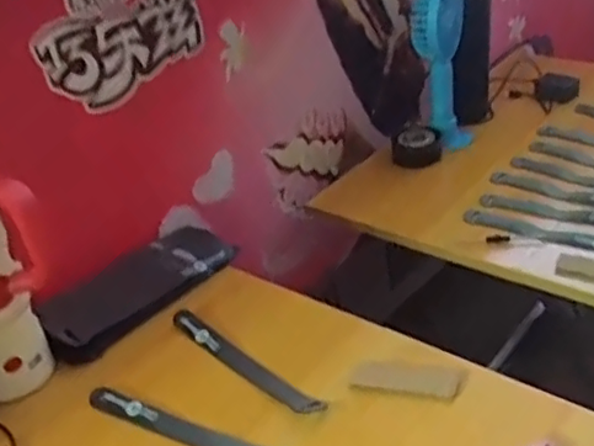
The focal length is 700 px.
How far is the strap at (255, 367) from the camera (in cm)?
60.5
